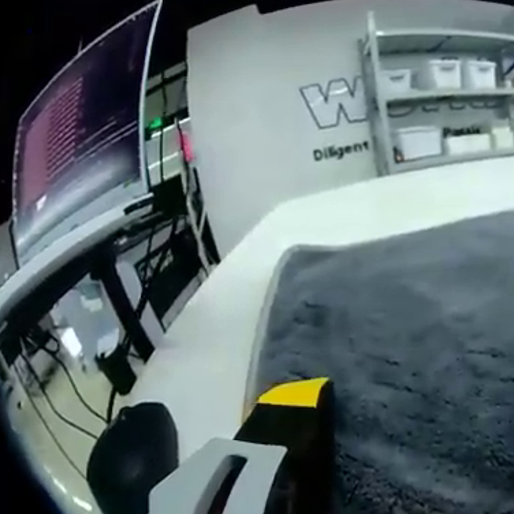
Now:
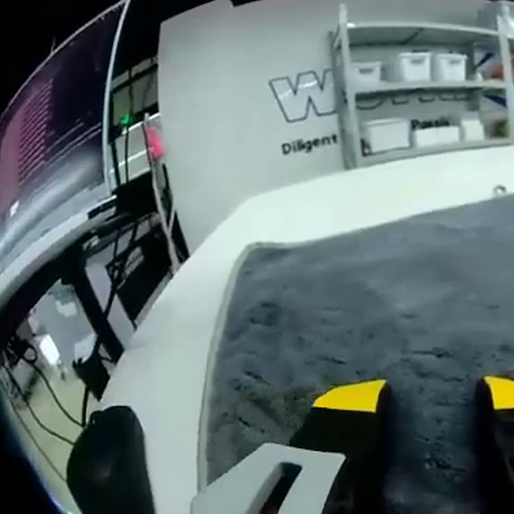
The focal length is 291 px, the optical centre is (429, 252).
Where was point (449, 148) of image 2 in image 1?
[481, 155]
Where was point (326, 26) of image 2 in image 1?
[354, 34]
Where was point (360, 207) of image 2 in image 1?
[399, 212]
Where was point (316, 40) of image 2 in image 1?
[345, 47]
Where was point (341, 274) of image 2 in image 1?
[387, 277]
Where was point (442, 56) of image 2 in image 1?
[471, 63]
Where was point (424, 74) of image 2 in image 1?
[454, 81]
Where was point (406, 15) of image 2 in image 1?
[434, 23]
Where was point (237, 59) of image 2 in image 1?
[266, 66]
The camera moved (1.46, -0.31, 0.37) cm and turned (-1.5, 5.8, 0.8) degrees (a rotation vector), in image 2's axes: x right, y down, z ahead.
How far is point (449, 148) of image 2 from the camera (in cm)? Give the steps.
Same point in image 1: (481, 155)
Lens distortion: small
With the camera's turn undone = (481, 155) rotated by (1.5, -5.8, -0.8) degrees = (450, 147)
Disparity in x = 450 - 449 = 1 px, too small to triangulate
Depth by eye ≈ 258.1 cm
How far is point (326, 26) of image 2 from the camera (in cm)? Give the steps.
Same point in image 1: (354, 34)
Lens distortion: too large to triangulate
Depth by eye ≈ 203.4 cm
